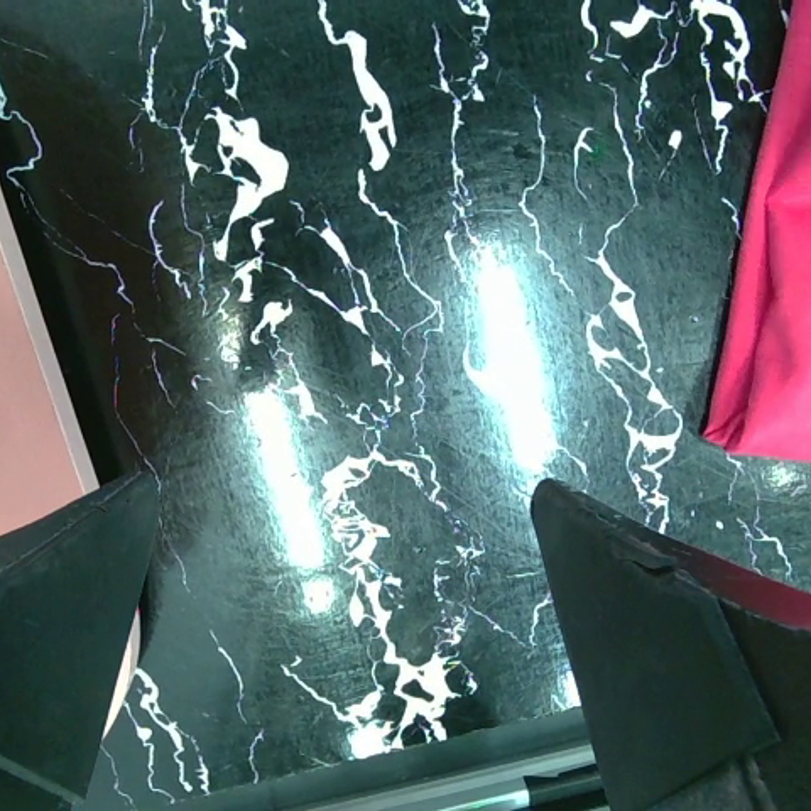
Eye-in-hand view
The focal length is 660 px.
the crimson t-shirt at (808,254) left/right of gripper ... right
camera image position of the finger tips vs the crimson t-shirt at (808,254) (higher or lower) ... lower
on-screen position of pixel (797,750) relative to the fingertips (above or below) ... below
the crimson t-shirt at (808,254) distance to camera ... 27.2 centimetres
